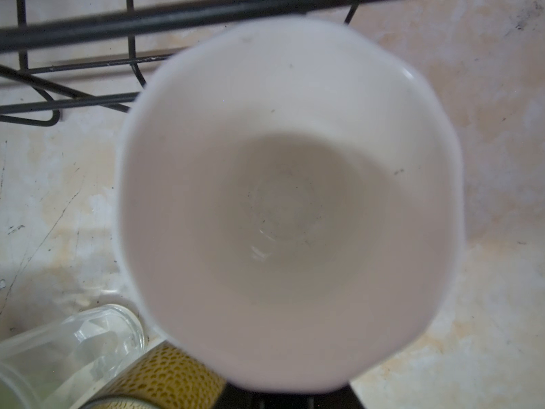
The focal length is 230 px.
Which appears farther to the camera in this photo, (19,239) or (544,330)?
(19,239)

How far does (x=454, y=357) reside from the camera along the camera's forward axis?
0.507 feet

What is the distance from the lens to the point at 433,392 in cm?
15.7

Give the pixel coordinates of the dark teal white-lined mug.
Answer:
(291,198)

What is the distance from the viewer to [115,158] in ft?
0.61

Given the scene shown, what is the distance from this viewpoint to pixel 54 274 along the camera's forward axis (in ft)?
0.64

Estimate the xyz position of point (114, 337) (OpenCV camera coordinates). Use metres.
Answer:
(-0.122, 0.097, 0.188)

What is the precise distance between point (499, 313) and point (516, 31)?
18.0 cm

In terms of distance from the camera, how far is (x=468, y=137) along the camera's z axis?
0.15 meters

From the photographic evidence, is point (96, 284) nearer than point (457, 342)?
No

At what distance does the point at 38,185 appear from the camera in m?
0.20

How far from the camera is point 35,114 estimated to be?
19.3cm

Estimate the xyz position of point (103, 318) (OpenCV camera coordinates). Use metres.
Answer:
(-0.131, 0.083, 0.189)

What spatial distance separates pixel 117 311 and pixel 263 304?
15.5cm

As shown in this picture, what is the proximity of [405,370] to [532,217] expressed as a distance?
0.432 ft

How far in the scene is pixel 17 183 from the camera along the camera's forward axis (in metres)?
0.20

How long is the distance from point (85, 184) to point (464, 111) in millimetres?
286

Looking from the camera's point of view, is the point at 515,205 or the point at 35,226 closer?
the point at 515,205
